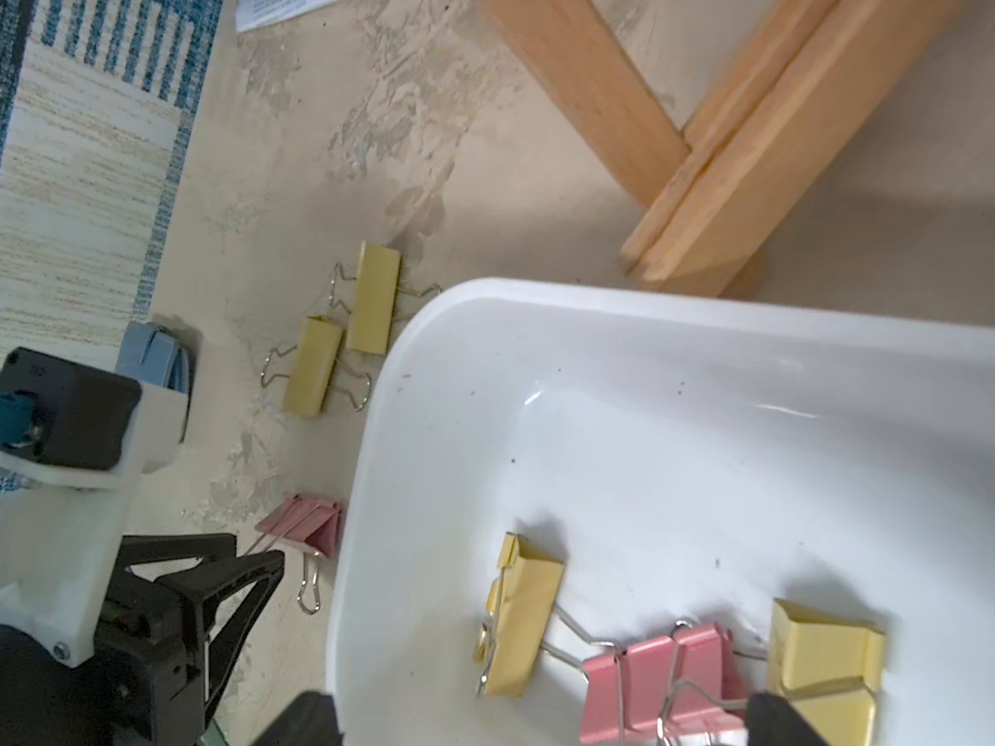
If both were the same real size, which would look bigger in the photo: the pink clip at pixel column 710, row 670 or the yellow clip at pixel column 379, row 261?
the pink clip
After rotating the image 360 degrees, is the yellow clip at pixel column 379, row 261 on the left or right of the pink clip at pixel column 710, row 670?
left
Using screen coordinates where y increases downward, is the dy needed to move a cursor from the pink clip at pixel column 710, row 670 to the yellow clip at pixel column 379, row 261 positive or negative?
negative
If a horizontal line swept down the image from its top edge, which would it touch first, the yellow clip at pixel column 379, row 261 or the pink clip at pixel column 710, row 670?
the yellow clip
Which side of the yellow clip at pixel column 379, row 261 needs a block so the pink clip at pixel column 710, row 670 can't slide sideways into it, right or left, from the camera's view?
right
